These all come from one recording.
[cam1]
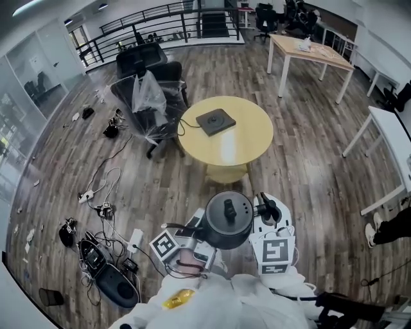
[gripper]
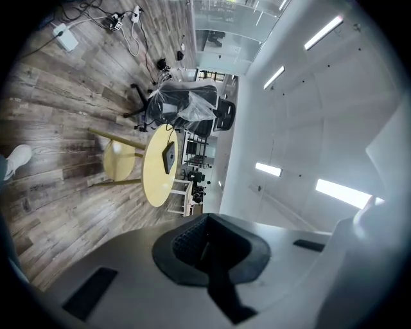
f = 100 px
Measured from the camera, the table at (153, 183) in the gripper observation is 0.5 m away.
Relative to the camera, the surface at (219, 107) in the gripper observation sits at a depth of 0.9 m.
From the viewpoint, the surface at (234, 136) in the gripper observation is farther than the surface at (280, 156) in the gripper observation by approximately 1.1 m.
